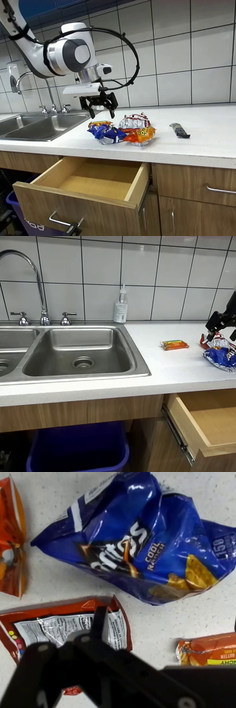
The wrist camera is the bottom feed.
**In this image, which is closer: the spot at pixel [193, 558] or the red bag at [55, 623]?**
the spot at pixel [193, 558]

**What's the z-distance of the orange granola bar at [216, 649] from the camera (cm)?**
~28.3 centimeters

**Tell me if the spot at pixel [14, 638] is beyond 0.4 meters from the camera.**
no

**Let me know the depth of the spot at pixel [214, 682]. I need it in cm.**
~8.6 centimeters

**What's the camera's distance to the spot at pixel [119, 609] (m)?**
~0.244 meters

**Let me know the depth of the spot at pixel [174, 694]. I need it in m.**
~0.071 meters

